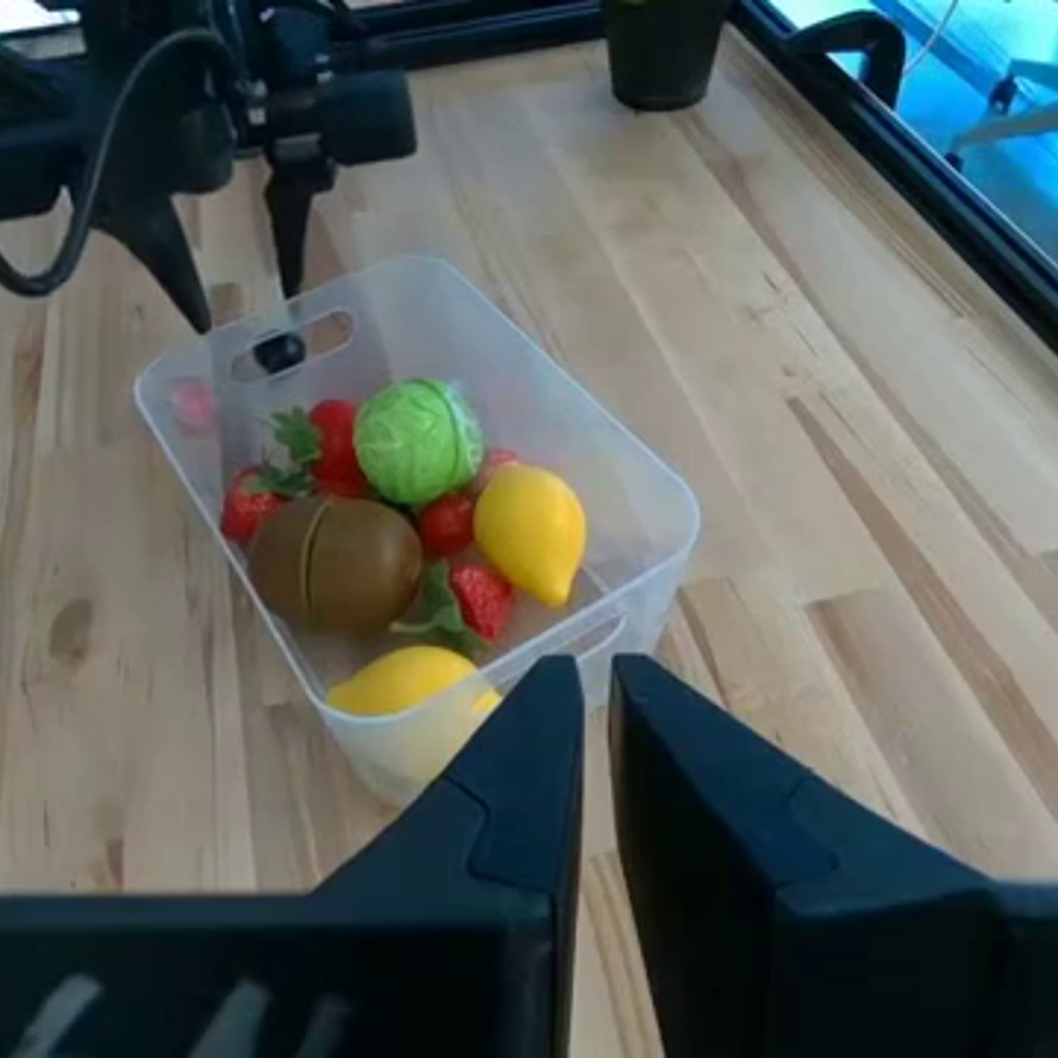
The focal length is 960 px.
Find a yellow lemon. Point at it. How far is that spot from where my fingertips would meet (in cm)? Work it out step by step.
Where the fingertips would meet: pixel (605, 691), depth ≈ 10.9 cm
Yellow lemon: pixel (530, 530), depth ≈ 32.8 cm
Forward = object depth - fingertip depth = 32.8 - 10.9 = 21.9 cm
Right of the fingertips ≈ -0.4 cm
Down from the fingertips ≈ -1.8 cm
Straight-line distance = √(forward² + right² + down²) = √(21.9² + (-0.4)² + (-1.8)²) = 22.0 cm
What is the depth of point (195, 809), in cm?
34.1
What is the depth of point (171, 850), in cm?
33.2
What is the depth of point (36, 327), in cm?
52.3
